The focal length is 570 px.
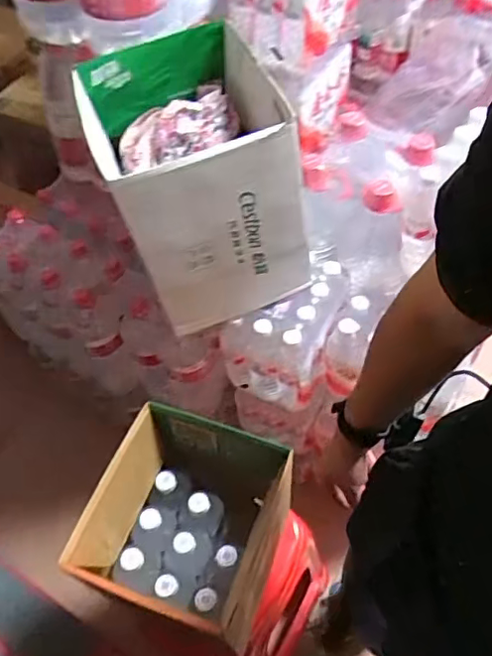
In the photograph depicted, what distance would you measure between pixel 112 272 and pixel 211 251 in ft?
1.145

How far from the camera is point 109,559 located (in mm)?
813

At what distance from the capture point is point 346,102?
1393mm

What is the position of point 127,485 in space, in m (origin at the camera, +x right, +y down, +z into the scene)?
(-0.172, 0.229, 0.831)

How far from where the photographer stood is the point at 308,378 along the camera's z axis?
42.79 inches

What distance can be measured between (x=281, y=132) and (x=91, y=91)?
38.9 cm

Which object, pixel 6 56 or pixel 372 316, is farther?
pixel 6 56

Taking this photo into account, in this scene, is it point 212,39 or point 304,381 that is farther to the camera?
point 304,381

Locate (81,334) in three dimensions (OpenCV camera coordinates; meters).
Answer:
(-0.338, 0.015, 1.185)

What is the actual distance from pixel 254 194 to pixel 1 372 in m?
1.076

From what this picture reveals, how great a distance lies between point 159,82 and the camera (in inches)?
39.83

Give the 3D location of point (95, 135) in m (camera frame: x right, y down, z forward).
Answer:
(-0.243, -0.312, 0.934)

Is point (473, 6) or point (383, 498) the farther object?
point (473, 6)

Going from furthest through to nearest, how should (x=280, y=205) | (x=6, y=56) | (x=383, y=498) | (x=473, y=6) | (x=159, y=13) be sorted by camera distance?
(x=6, y=56) → (x=473, y=6) → (x=159, y=13) → (x=280, y=205) → (x=383, y=498)

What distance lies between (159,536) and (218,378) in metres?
0.459

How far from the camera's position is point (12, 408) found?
5.445 feet

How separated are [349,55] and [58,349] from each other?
94.4 cm

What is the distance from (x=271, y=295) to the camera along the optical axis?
1.020 meters

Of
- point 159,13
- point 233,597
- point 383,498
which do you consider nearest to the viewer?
point 383,498

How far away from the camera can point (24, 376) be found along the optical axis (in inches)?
64.25

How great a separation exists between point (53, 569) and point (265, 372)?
714 mm

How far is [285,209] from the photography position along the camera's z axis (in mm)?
892

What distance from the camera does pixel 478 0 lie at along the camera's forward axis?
46.41 inches
